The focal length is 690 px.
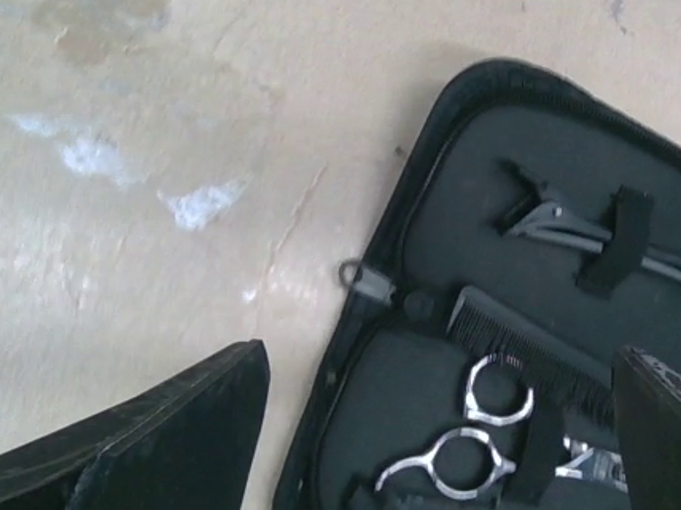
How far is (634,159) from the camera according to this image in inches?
9.48

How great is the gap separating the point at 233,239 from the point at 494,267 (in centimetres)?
9.2

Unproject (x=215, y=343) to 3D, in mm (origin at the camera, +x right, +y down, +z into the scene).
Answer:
(-40, 30, 240)

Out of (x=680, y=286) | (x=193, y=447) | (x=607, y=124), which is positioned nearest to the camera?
(x=193, y=447)

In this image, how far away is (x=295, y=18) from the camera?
0.253 m

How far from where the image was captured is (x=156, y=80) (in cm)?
24.3

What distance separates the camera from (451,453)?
244mm

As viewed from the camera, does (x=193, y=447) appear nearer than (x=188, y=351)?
Yes

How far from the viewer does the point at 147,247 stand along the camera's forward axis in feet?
0.782

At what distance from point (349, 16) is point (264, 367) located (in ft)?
0.507

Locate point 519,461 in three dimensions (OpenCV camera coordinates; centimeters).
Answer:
(6.6, 7.7, 24.6)

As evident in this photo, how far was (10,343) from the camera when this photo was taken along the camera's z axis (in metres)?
0.229

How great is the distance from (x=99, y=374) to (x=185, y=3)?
0.414 ft

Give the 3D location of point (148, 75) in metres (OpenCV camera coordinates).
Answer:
(-0.062, -0.060, 0.242)

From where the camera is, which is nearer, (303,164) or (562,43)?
(303,164)

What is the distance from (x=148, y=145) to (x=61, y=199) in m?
0.031

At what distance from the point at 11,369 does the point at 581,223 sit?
190mm

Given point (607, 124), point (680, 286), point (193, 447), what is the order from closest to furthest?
point (193, 447) < point (607, 124) < point (680, 286)

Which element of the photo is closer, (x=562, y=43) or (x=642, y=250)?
(x=642, y=250)

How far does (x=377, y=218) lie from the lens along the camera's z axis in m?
0.253

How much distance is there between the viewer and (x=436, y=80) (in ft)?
0.857

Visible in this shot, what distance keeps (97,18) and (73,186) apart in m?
0.056

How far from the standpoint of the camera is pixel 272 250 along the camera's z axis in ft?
0.805
